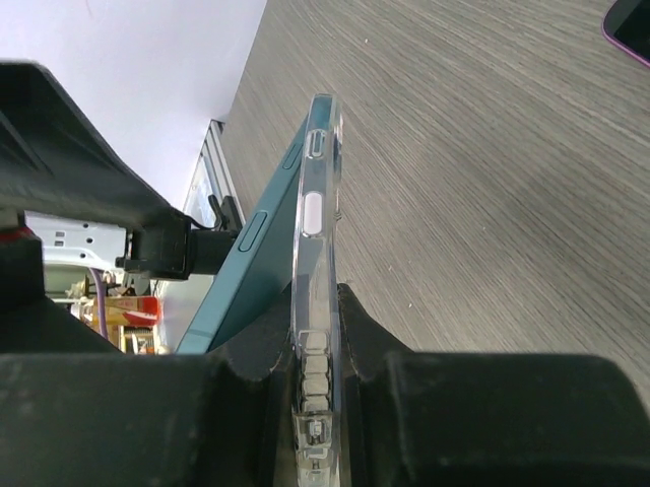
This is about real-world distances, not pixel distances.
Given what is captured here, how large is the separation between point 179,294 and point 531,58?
2.519ft

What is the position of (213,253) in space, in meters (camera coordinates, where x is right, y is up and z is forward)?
(-0.148, -0.013, 0.523)

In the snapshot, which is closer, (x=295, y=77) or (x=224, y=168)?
(x=295, y=77)

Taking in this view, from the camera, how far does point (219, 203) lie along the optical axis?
655 mm

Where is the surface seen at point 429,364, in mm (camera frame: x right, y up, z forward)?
(9, -10, 34)

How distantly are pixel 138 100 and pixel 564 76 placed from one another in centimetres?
66.8

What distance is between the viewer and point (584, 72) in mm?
197

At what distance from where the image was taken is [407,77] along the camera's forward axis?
305mm

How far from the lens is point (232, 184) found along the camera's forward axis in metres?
0.62

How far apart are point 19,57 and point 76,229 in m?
0.33

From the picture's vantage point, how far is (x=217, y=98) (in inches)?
28.41

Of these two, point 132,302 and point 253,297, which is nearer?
point 253,297

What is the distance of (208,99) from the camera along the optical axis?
71.7 centimetres

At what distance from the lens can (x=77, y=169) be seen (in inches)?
5.03

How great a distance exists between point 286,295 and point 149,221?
50mm

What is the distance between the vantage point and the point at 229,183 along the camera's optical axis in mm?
628

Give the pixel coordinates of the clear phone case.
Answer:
(310, 233)

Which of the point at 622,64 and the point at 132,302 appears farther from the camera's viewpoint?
the point at 132,302
